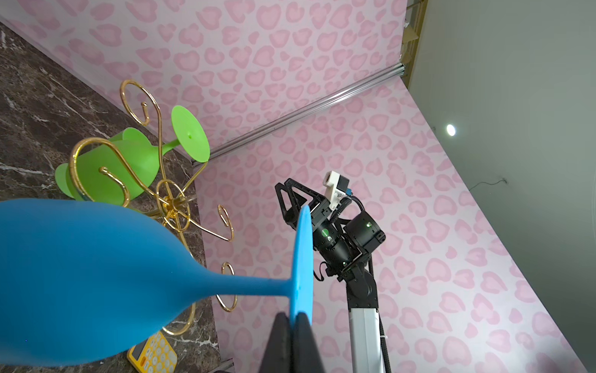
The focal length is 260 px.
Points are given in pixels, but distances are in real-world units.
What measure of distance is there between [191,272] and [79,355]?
0.06 meters

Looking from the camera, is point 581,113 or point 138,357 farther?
point 581,113

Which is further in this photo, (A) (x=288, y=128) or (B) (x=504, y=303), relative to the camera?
(A) (x=288, y=128)

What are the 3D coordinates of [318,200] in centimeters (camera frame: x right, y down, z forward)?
(3.6, 2.4, 47.1)

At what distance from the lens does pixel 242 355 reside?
0.85 metres

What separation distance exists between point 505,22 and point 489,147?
0.93 metres

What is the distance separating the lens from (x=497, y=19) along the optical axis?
170.2cm

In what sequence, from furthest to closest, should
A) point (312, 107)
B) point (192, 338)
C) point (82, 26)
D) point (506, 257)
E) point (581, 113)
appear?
point (581, 113) > point (312, 107) > point (506, 257) > point (192, 338) > point (82, 26)

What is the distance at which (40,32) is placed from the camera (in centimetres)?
54.7

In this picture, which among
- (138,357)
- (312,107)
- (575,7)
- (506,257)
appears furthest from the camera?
(575,7)

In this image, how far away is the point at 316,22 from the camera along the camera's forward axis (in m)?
0.77

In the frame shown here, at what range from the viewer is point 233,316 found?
901mm

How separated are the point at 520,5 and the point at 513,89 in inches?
19.59

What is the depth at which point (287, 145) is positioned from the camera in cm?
106.9

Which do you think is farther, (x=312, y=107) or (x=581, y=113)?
(x=581, y=113)

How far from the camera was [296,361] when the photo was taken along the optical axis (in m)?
0.07

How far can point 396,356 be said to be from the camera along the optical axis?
76.6 centimetres

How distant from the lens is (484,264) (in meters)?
0.79

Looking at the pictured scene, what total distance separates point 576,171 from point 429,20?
154.8 centimetres

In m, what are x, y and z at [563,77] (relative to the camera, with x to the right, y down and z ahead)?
(1.523, -0.584, 1.495)

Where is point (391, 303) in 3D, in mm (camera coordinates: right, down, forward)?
(289, 341, 815)

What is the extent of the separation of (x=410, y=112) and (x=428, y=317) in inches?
26.10

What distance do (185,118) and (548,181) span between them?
244.8 centimetres
